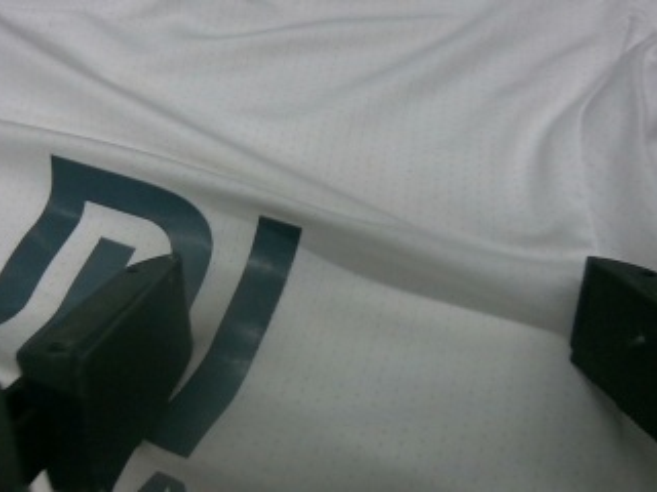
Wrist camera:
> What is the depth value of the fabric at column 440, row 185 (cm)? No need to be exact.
Roughly 14 centimeters
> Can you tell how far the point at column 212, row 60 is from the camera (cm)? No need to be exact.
Roughly 16 centimeters
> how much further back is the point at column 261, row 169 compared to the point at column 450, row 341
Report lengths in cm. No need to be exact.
Roughly 4 centimeters
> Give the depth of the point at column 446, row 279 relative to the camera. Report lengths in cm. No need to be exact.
Roughly 11 centimeters
